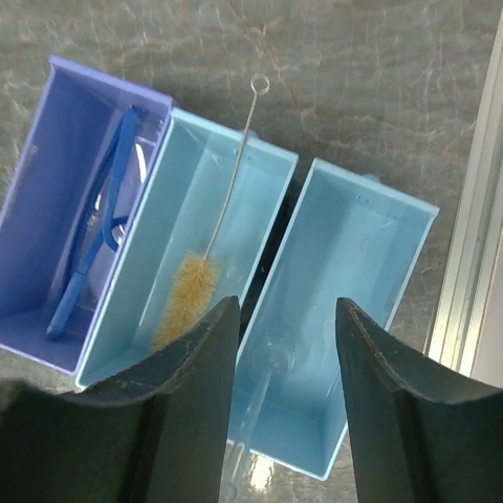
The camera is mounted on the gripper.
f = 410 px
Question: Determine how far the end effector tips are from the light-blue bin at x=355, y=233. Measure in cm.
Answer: Roughly 16.0 cm.

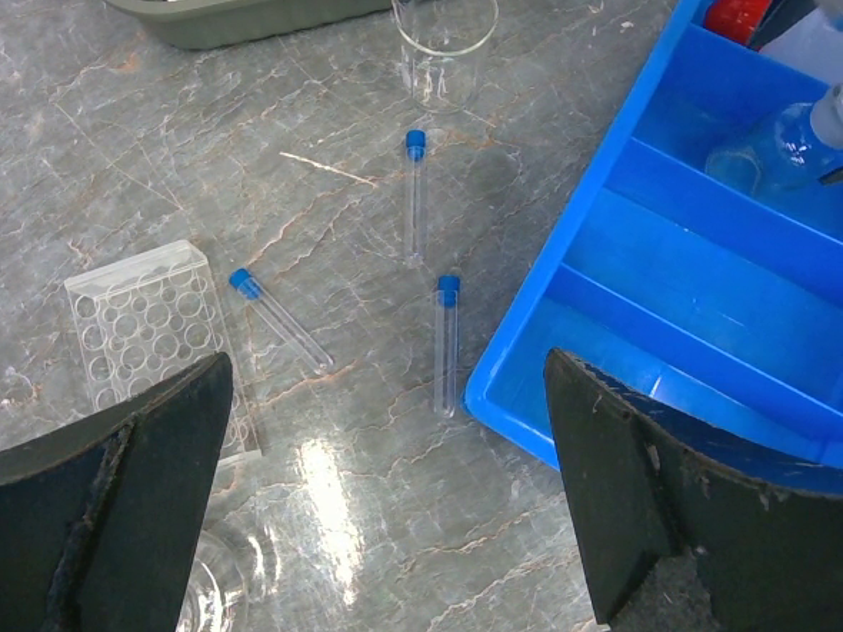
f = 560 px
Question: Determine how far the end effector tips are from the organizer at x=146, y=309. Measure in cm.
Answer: Roughly 25.0 cm.

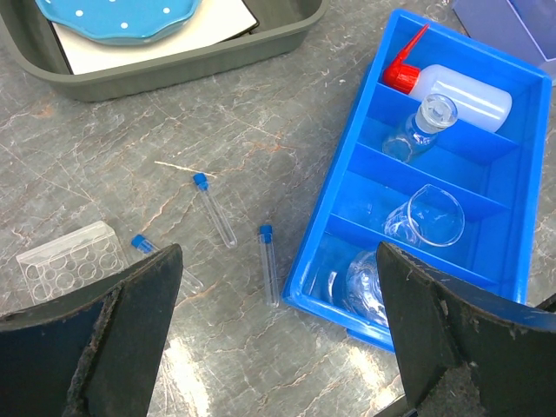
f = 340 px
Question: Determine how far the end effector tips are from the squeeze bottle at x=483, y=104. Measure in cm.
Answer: Roughly 36.6 cm.

